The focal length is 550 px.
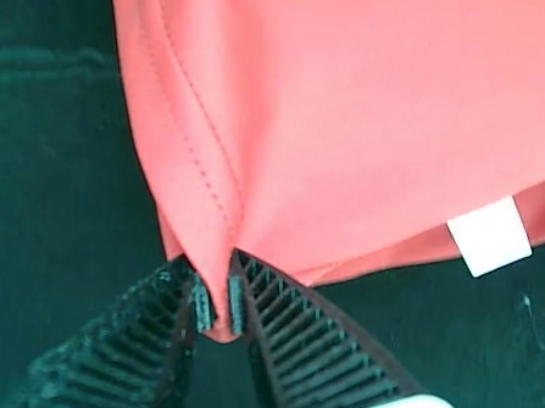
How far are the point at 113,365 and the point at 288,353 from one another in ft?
0.094

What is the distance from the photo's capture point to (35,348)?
23.6 cm

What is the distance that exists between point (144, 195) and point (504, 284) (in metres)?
0.145

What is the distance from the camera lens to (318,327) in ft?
0.330

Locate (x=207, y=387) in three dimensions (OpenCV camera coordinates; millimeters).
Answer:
(-28, 79, 244)

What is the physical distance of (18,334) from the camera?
233 mm

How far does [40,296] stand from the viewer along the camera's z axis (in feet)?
0.740

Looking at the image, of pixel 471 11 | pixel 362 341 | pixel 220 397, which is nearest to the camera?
pixel 362 341

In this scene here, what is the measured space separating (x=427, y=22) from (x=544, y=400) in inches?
6.98

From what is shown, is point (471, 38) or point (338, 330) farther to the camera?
point (471, 38)

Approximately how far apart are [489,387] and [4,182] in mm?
215

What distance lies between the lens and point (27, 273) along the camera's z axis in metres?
0.221

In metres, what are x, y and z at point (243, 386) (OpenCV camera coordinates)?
(-0.013, 0.079, 0.244)

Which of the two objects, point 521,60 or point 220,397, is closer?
point 521,60

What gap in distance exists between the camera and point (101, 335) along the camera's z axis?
96 millimetres

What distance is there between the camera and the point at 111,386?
3.44 inches

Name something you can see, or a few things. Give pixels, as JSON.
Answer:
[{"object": "white tag", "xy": [488, 235]}]

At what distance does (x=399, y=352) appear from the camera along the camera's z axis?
0.236 meters
